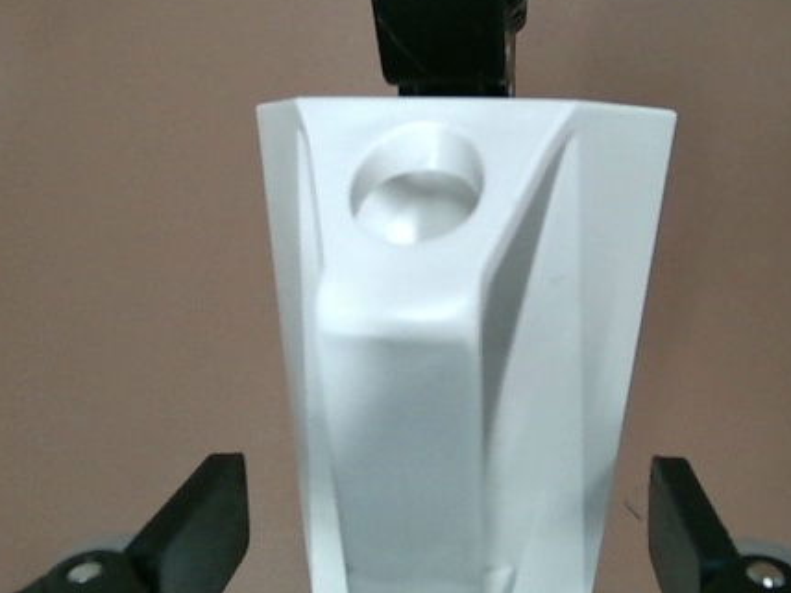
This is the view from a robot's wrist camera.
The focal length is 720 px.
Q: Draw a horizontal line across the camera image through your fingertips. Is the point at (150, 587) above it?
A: No.
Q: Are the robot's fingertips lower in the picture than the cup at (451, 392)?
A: Yes.
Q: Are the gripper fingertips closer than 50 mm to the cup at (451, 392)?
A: No.
